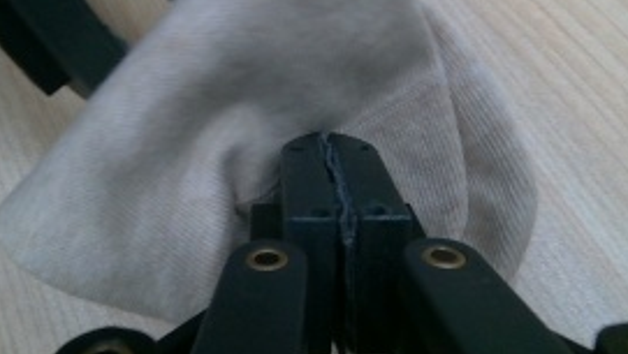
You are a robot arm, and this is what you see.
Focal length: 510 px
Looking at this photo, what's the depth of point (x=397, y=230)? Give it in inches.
roughly 2.7in

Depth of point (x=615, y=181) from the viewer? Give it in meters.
roughly 0.125m

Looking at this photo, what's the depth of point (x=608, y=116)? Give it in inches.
roughly 5.1in

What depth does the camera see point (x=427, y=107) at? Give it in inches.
roughly 3.7in

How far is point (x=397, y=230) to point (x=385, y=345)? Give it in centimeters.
roughly 1.7cm

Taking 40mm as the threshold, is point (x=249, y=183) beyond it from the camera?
yes

